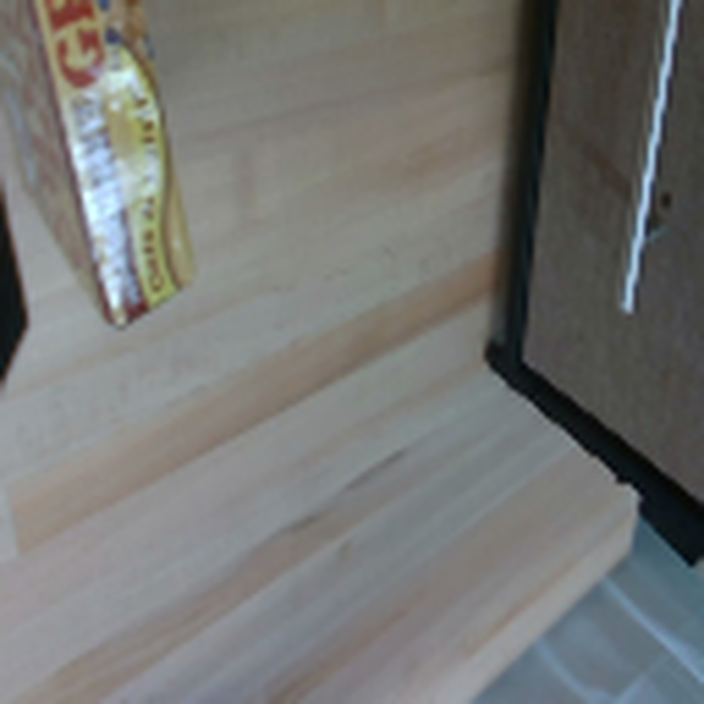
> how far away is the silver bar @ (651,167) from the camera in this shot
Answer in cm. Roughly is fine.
around 46 cm
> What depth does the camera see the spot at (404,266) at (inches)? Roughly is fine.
around 21 in
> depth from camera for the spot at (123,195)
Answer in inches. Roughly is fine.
around 10 in
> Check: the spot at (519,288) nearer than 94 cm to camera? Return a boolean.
true
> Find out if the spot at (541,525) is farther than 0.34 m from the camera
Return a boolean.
true
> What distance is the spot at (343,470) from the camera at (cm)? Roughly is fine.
around 56 cm
